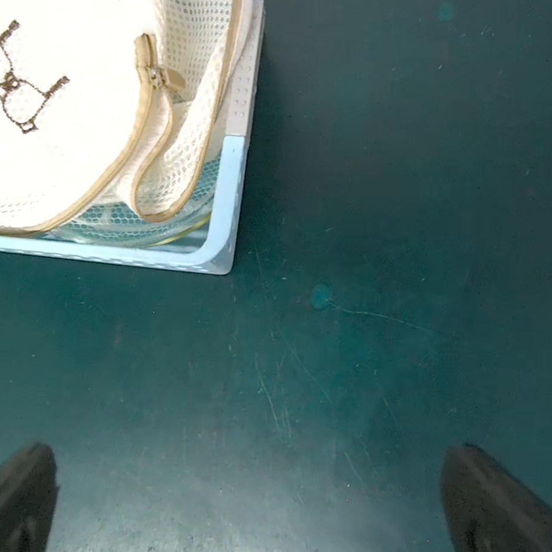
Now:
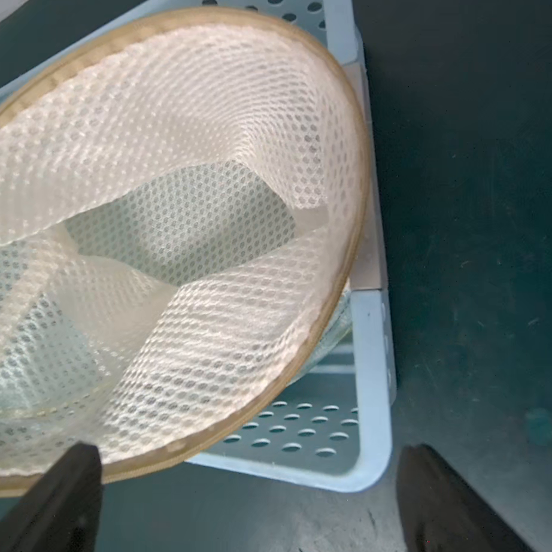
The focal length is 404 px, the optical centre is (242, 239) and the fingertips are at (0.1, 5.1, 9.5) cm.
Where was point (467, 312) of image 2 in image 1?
[291, 219]
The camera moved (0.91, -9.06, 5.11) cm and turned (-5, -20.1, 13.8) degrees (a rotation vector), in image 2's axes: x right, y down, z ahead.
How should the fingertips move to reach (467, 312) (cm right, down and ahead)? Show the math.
In image 1: (291, 219)
Lens distortion: small
Without the rotation = (291, 219) rotated by (5, 20.1, -13.8) degrees = (436, 148)
Parallax in y = 148 − 312 = -164 px
Pixels from centre = 148 − 239 = -91 px
Depth = (focal length × move down − pixels from centre × move ahead) / parallax = (404 × (-9.06) − (-91) × 5.11) / (-164) = (-3660.24 − (-465.01)) / (-164) = -3195.23 / (-164) = 19.5 cm
Right of the camera ≈ 10.8 cm
Down from the camera ≈ 3.3 cm
From the fingertips = (right, down, depth) − fingertips = (10.8, 3.3, 19.5) − (0.1, 5.1, 9.5) = (10.7, -1.8, 10.0) cm
Would closing now pinch that exact spot? no
